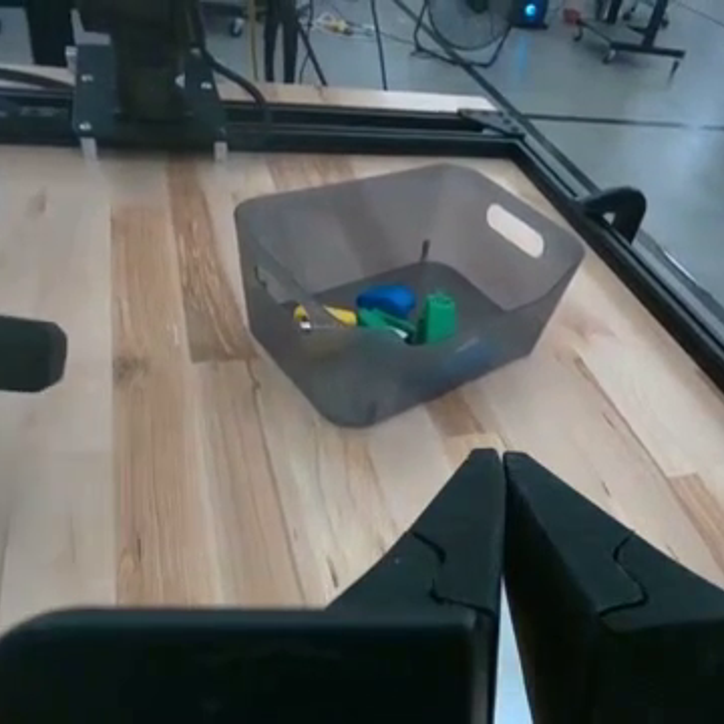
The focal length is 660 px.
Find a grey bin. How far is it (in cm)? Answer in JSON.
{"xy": [387, 230], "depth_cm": 48.3}
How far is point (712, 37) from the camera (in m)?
5.244
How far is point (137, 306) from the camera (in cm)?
42.3
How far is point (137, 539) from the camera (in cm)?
30.3
